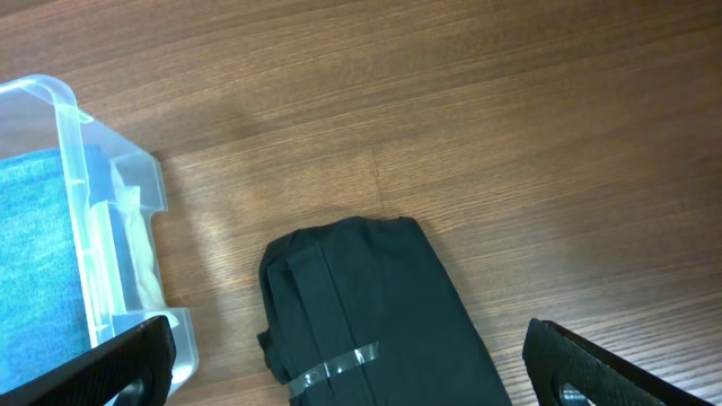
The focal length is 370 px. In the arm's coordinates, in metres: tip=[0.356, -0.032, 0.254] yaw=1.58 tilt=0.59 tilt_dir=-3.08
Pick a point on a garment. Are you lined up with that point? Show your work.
Garment: pixel (357, 288)
Where the gripper would land: (367, 283)
Gap right in the image ≈ -0.009 m
Gap up in the image ≈ -0.004 m
Image right, in the arm's axes = (cos(yaw), sin(yaw)) = (cos(1.58), sin(1.58)) = (-0.009, 1.000)
Image up, in the arm's axes = (-sin(yaw), cos(yaw)) = (-1.000, -0.009)
Move = gap right × image right + gap up × image up = -0.009 × (-0.009, 1.000) + (-0.004) × (-1.000, -0.009) = (0.004, -0.009) m
Target = tip + move = (0.356, -0.032) + (0.004, -0.009) = (0.360, -0.041) m
Distance to move = √(0.004² + (-0.009)²) = 0.010 m
Lined up (within 0.02 m)? 0.010 < 0.02, so yes
